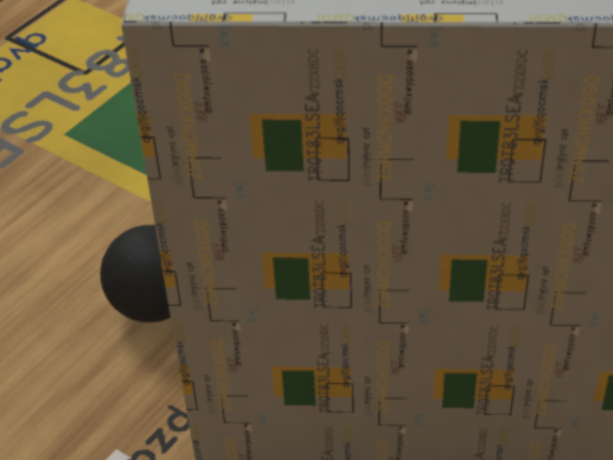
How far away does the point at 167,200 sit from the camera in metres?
0.37

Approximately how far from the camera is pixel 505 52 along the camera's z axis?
1.070 feet

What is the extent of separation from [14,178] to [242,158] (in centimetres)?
26.2

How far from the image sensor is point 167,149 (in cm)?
35.6

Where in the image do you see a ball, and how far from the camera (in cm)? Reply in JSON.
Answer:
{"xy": [135, 275], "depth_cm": 49.7}

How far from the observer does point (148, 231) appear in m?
0.51

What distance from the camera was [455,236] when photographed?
374 mm

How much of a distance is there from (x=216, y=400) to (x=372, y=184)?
11.4cm

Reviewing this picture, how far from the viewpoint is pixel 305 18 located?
32.5 centimetres

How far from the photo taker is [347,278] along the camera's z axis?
1.275 ft

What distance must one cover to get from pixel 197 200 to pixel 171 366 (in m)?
0.15

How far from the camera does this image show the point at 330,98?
1.115ft

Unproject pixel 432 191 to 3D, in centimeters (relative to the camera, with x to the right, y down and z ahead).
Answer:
(3.6, -1.1, 36.2)

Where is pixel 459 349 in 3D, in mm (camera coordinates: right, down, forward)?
(50, 39, 410)

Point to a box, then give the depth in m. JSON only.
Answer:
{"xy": [442, 176], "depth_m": 0.357}

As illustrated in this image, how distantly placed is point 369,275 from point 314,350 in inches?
1.57
